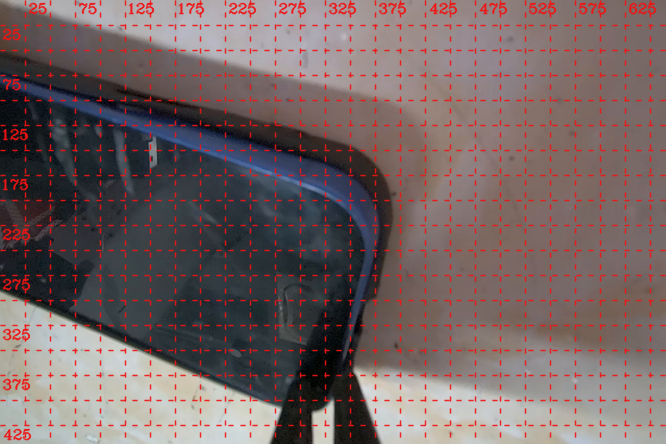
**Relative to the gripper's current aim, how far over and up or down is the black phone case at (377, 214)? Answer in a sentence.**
Go 1.2 centimeters to the right and 5.1 centimeters up.

